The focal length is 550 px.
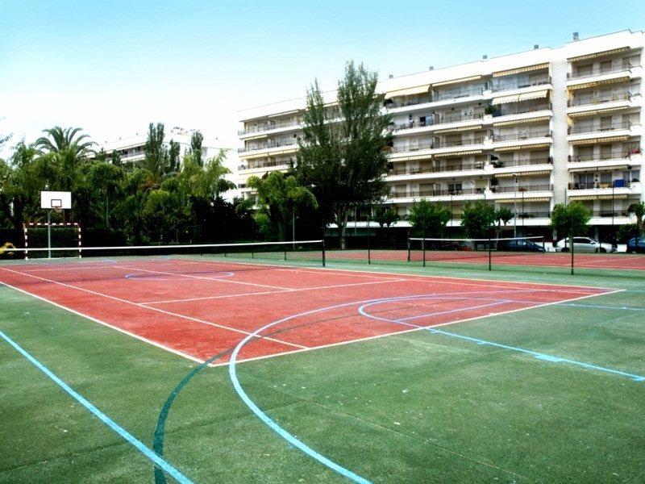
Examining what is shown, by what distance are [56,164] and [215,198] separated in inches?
603

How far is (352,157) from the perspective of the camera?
60.4 meters

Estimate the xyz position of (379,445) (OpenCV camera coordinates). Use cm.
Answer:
(51, 184, 495)

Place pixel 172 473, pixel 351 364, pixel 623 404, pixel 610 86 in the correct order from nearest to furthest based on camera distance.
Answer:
pixel 172 473
pixel 623 404
pixel 351 364
pixel 610 86

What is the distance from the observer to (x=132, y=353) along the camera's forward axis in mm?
8680

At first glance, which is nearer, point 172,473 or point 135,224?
point 172,473

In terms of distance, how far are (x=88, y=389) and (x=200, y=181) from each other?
1947 inches

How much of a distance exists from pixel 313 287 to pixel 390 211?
48939 millimetres

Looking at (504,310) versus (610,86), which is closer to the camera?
(504,310)

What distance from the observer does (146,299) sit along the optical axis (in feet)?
50.7

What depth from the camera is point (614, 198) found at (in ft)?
197

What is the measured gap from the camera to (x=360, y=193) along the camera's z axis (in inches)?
2421

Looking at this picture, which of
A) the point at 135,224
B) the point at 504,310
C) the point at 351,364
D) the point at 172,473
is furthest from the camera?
the point at 135,224

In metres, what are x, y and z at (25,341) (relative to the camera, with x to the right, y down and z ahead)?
(-5.30, 1.78, 9.75)

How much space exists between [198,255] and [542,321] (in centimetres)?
3582

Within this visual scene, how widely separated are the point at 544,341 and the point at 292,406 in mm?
5397

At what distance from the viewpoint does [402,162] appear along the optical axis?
7544 cm

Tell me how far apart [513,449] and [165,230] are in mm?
49168

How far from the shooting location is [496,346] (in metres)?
9.06

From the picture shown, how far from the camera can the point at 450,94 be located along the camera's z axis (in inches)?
2825

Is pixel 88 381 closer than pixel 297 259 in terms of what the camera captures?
Yes

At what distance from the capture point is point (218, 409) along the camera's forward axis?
19.5 feet

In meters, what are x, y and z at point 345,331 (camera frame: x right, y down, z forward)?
(0.44, 1.72, 10.54)
